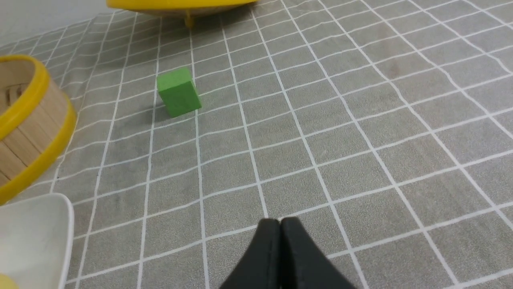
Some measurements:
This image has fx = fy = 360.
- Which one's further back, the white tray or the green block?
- The green block is the farther one.
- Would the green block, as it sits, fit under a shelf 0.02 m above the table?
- nope
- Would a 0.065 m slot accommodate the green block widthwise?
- yep
